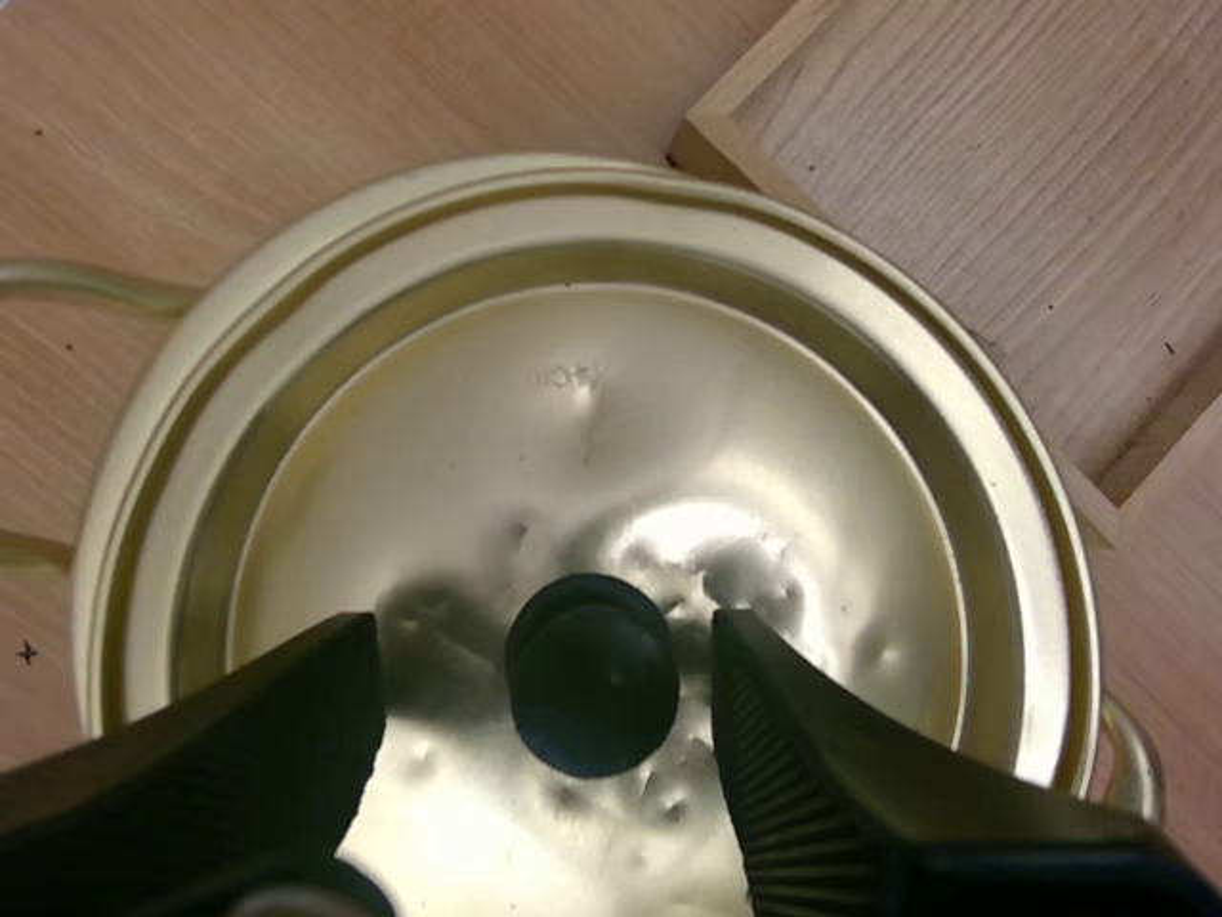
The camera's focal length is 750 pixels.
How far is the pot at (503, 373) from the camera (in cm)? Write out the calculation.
Actual span ≈ 17.1 cm
Edge pixels: (75, 656), (1038, 437)
Span in pixels = √((1038 − 75)² + (656 − 437)²) = 988 px
Distance from the camera = focal length × actual span ÷ span in pixels = 750 × 17.1 ÷ 988 = 13.0 cm
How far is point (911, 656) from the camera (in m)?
0.14
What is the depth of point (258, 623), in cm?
13.1
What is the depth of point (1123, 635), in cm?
22.1
